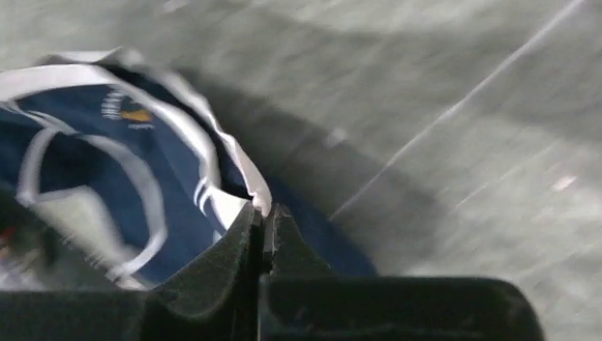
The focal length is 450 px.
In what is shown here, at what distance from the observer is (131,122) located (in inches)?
9.65

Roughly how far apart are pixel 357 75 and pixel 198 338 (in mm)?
167

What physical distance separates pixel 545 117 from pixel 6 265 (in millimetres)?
591

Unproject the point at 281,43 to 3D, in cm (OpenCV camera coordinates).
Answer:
(-0.9, -6.1, 21.3)

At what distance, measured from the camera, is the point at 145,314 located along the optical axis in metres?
0.035

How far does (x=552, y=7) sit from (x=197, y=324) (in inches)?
6.30

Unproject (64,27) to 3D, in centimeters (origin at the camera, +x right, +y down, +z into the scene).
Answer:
(-15.9, -9.6, 29.3)

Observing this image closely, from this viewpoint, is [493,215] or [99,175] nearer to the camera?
[493,215]

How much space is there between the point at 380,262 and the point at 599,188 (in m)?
0.107

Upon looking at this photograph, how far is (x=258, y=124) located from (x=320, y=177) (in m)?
0.044

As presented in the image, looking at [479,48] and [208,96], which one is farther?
[208,96]

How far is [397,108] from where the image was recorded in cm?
19.7

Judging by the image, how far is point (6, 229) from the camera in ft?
1.568

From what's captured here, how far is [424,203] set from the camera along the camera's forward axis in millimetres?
210

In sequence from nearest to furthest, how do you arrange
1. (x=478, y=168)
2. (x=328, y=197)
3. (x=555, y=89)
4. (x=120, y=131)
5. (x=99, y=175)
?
(x=555, y=89) → (x=478, y=168) → (x=328, y=197) → (x=120, y=131) → (x=99, y=175)

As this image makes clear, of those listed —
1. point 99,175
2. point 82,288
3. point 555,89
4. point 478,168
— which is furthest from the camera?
point 82,288

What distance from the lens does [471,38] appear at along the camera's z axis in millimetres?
170

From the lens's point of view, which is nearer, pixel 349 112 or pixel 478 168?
pixel 478 168

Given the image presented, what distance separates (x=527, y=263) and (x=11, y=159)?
0.281m

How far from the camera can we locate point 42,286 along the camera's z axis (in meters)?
0.503

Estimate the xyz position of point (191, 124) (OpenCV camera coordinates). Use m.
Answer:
(-0.049, -0.021, 0.200)

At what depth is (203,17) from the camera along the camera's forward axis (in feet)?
0.754

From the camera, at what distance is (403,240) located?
22.5 cm
